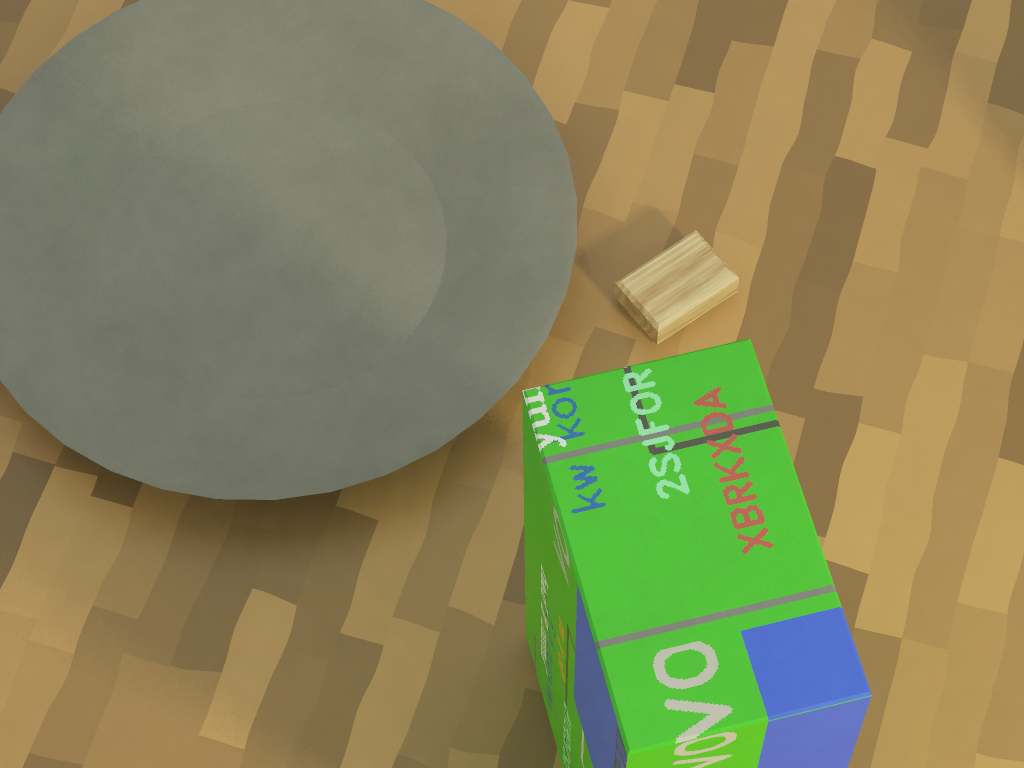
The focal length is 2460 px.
1. The block at pixel [676, 287]: how wide? Give it in metres.
0.024 metres
2. Estimate the distance between the camera and the block at pixel [676, 287]. Give it in metres.
0.806 metres
3. wondering how long the block at pixel [676, 287] is
Give it in metres.
0.035 metres
4. Which is the far one, the box at pixel [680, 575] or the plate?
The plate
